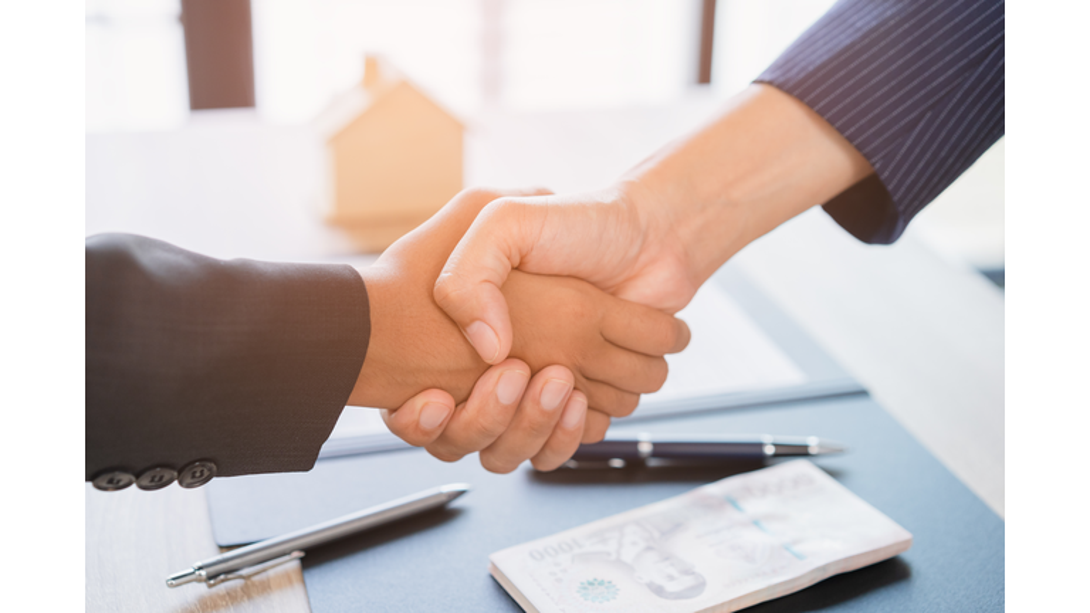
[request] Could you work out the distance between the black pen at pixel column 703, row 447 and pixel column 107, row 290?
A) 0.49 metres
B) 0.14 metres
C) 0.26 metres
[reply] C
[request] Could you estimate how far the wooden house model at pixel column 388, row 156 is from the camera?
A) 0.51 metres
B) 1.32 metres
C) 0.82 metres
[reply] C
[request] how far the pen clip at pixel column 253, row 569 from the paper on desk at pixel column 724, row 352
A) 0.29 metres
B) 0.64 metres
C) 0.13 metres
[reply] A
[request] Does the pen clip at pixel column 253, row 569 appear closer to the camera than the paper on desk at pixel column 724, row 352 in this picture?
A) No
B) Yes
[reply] B
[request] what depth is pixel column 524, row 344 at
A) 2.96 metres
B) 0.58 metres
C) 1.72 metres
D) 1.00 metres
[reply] B
